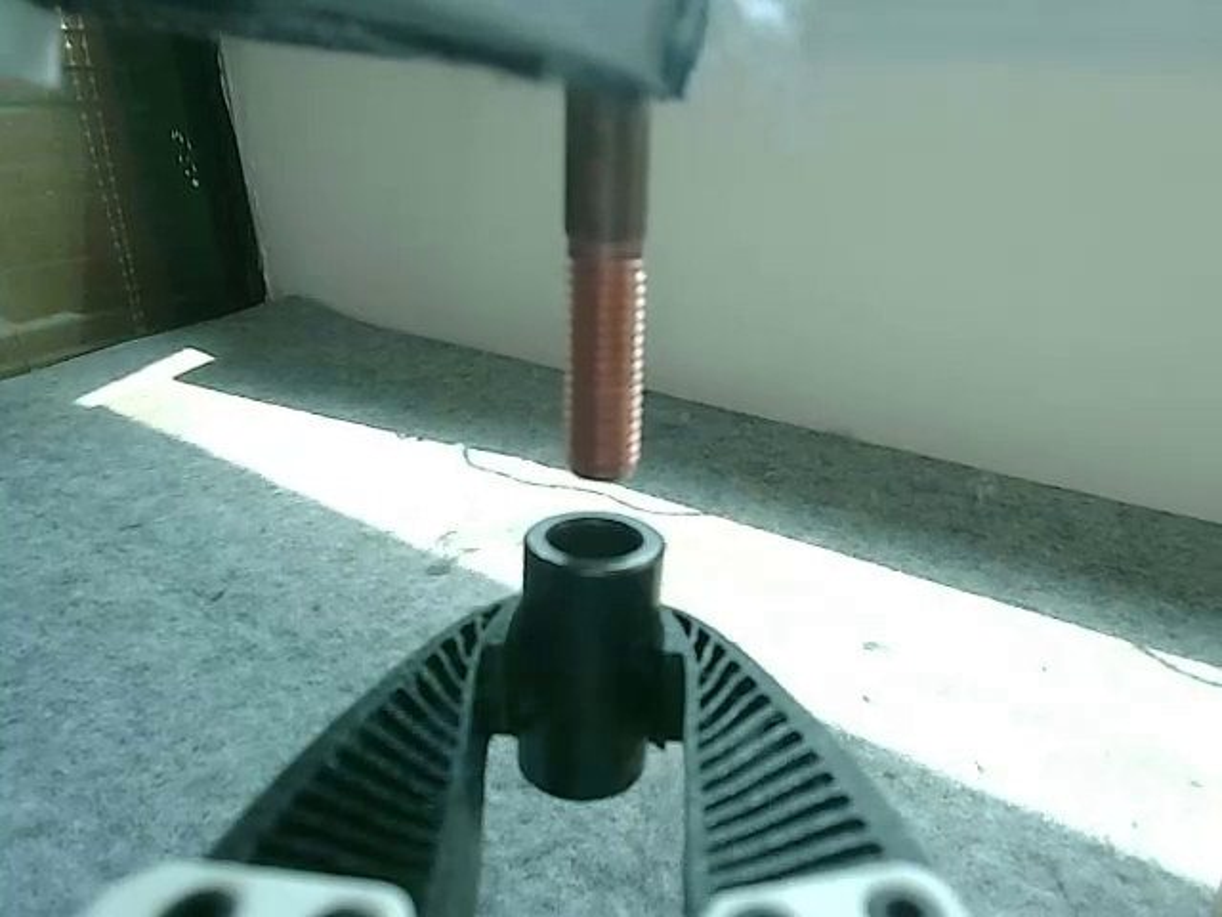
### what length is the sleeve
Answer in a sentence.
The physical length of the sleeve comes to roughly 1.6 inches.

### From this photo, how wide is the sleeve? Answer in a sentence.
From the image, the width of the sleeve is estimated at 0.8 inches.

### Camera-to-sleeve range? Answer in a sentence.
The distance from the camera to the sleeve is 4.4 inches.

